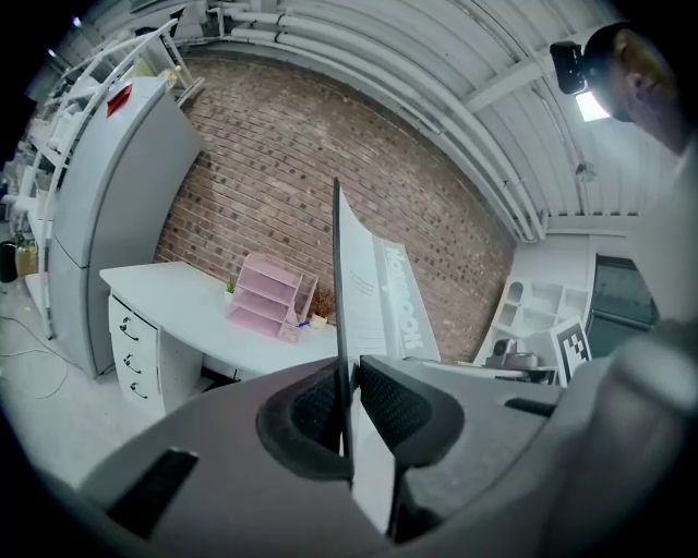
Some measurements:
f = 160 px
In terms of distance to the camera, between the point at (393, 164) and the point at (224, 197) the larger belongs to the point at (393, 164).
The distance from the camera to the point at (266, 190) comes out to 0.867 m.
Along the camera's viewing axis, the point at (459, 323) is 1.503 m out.
From the lens, the point at (255, 320) is about 0.649 m away.
Between the point at (383, 148) and the point at (238, 271), the one that comes first in depth is the point at (238, 271).
